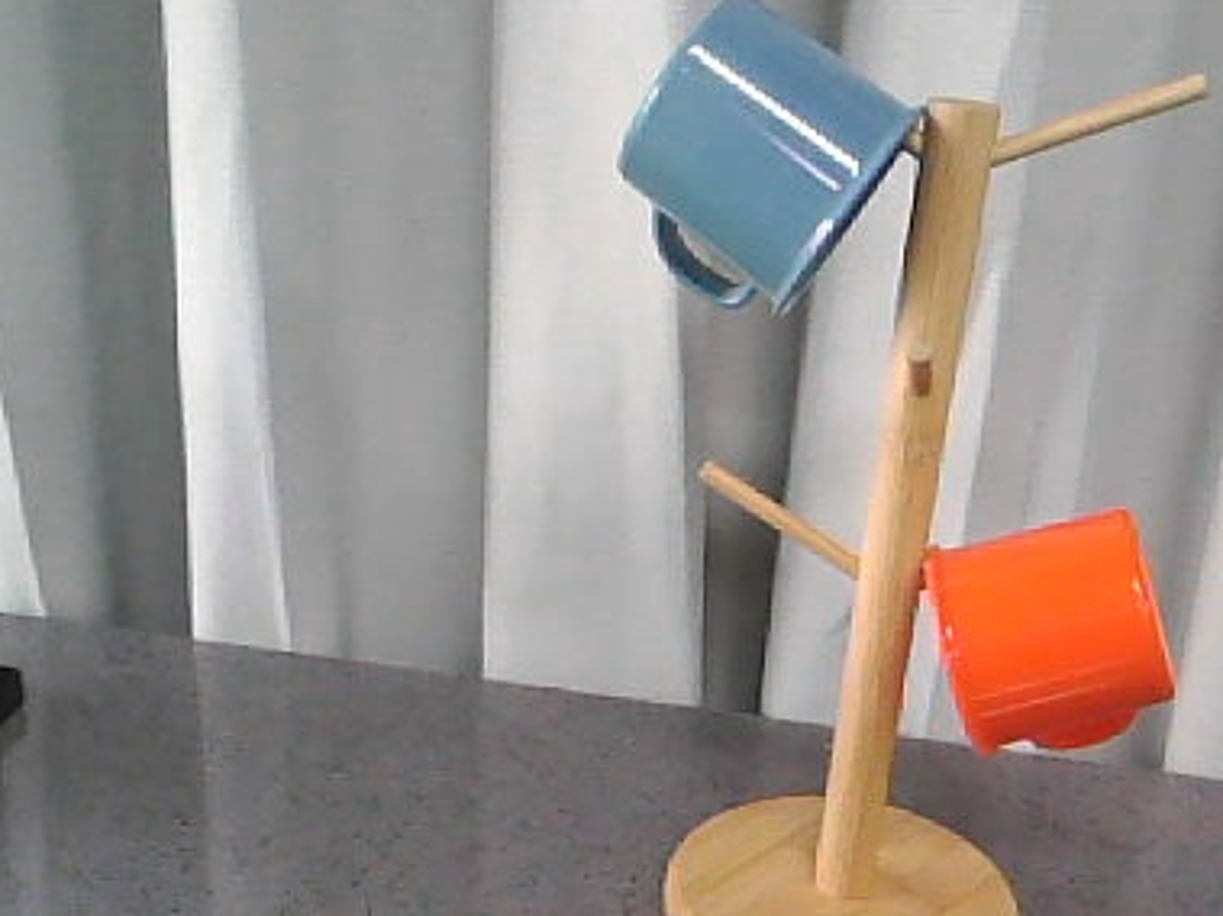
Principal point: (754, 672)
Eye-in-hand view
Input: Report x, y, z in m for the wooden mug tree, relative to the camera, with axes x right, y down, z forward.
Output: (0.031, 0.069, 0.574)
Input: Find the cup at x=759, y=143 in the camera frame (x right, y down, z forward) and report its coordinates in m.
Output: (0.002, -0.149, 0.448)
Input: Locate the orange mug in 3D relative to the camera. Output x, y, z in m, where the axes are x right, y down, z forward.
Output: (0.092, -0.018, 0.501)
